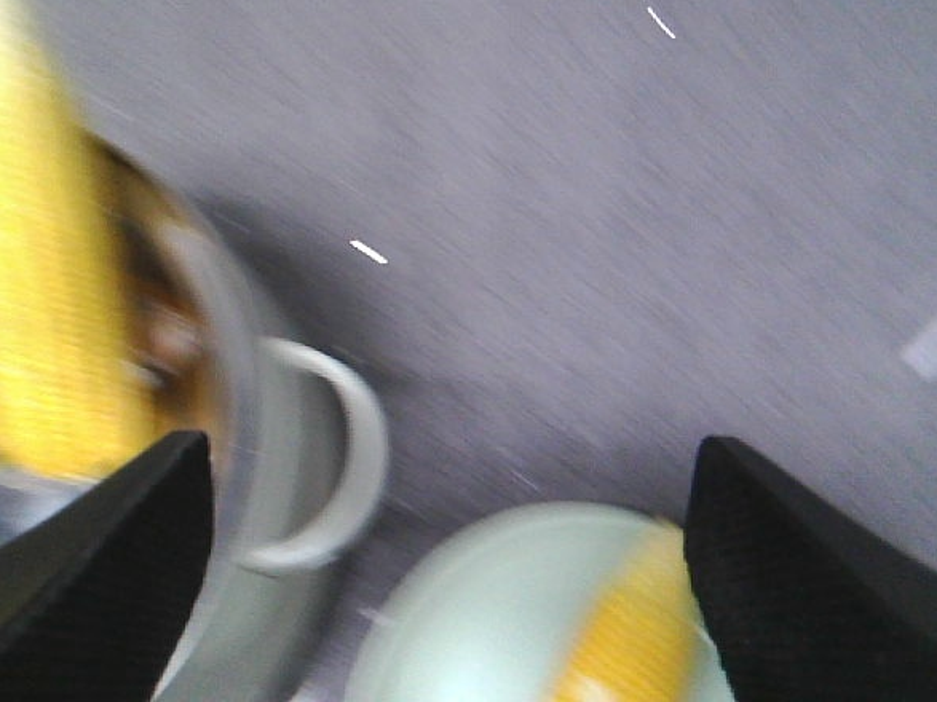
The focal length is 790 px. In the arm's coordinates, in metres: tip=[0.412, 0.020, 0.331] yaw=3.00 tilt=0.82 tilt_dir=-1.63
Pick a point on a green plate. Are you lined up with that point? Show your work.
Green plate: at (481, 623)
Where the gripper would land if lowered straight down: (493, 613)
Gap right in the picture ~ -0.006 m
Gap up in the picture ~ -0.004 m
Picture right, in the arm's axes = (cos(yaw), sin(yaw)) = (cos(3.00), sin(3.00)) = (-0.990, 0.141)
Picture up, in the arm's axes = (-sin(yaw), cos(yaw)) = (-0.141, -0.990)
Move = gap right * picture right + gap up * picture up = -0.006 * (-0.990, 0.141) + (-0.004) * (-0.141, -0.990) = (0.007, 0.003) m
New position = tip + move = (0.412, 0.020) + (0.007, 0.003) = (0.419, 0.023) m
Length of the move = sqrt(0.007**2 + 0.003**2) = 0.008 m
Lined up (within 0.02 m)? 0.008 < 0.02, so yes
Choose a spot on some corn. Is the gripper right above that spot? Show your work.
Corn: at (634, 650)
Where the gripper would land if lowered straight down: (493, 613)
Gap right in the picture ~ 0.056 m
Gap up in the picture ~ -0.014 m
Picture right, in the arm's axes = (cos(yaw), sin(yaw)) = (cos(3.00), sin(3.00)) = (-0.990, 0.141)
Picture up, in the arm's axes = (-sin(yaw), cos(yaw)) = (-0.141, -0.990)
Move = gap right * picture right + gap up * picture up = 0.056 * (-0.990, 0.141) + (-0.014) * (-0.141, -0.990) = (-0.053, 0.022) m
New position = tip + move = (0.412, 0.020) + (-0.053, 0.022) = (0.359, 0.042) m
Length of the move = sqrt((-0.053)**2 + 0.022**2) = 0.057 m
Lined up (within 0.02 m)? 0.057 >= 0.02, so no
